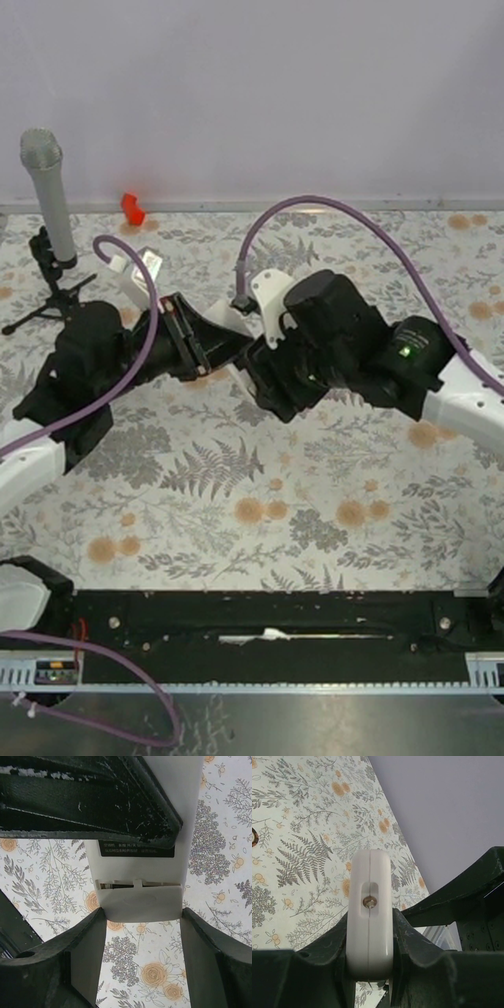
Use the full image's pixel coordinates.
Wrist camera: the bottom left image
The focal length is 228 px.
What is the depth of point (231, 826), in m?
0.339
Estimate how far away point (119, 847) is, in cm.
10.6
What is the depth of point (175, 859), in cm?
11.0
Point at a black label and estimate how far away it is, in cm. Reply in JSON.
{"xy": [136, 850], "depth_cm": 10.7}
